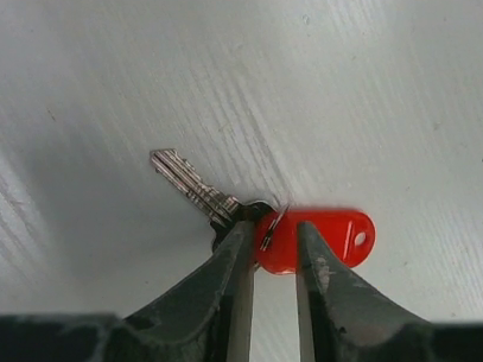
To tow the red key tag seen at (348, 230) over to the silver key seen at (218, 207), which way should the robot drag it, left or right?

Left.

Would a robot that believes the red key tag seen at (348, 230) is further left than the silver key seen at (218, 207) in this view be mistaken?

Yes.

